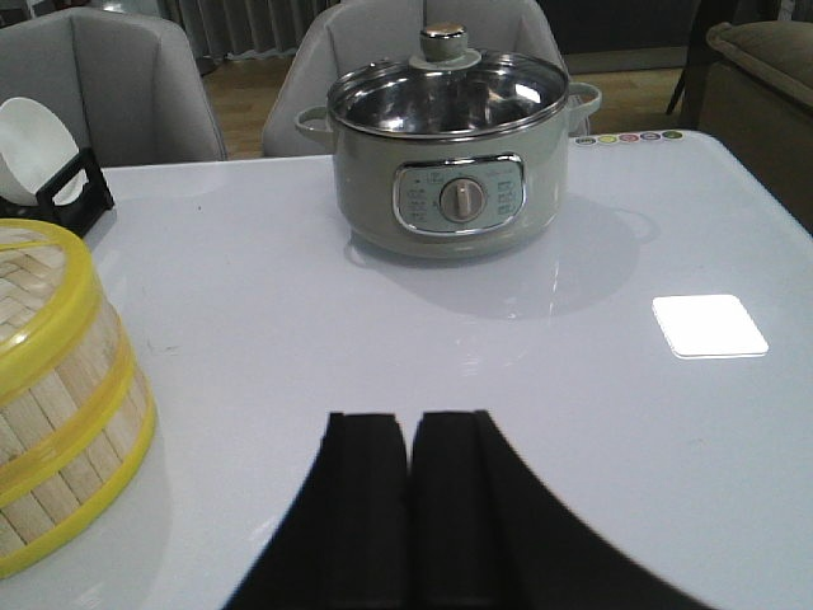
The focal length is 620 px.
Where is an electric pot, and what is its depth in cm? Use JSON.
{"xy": [447, 140], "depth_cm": 53.0}
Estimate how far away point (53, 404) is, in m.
0.37
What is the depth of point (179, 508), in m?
0.42
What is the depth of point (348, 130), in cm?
57.0
